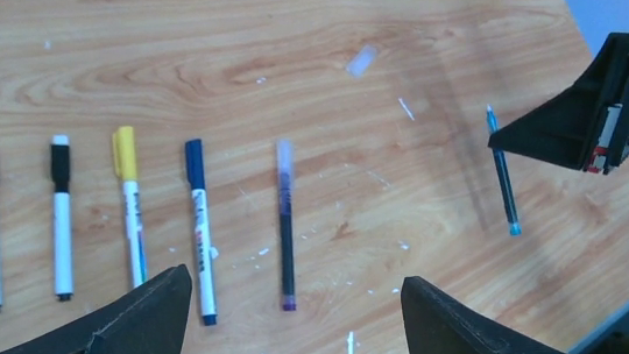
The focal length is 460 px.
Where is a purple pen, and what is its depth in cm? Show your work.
Position in the image: (284, 150)
Edge pixels: (285, 140), (287, 310)
Apparent size = √((287 − 285)² + (310 − 140)²) = 170 px
Physical size ≈ 14.1 cm
Depth = focal length × physical size ÷ apparent size = 460 × 14.1 ÷ 170 = 38.2 cm
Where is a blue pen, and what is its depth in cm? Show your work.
Position in the image: (193, 149)
Edge pixels: (192, 140), (209, 325)
Apparent size = √((209 − 192)² + (325 − 140)²) = 186 px
Physical size ≈ 13.7 cm
Depth = focal length × physical size ÷ apparent size = 460 × 13.7 ÷ 186 = 33.9 cm
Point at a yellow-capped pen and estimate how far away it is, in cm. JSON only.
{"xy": [124, 149], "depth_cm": 32.2}
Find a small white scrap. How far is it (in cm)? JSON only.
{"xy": [360, 63], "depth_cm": 44.3}
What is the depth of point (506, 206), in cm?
46.1
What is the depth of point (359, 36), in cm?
45.8
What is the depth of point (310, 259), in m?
0.37
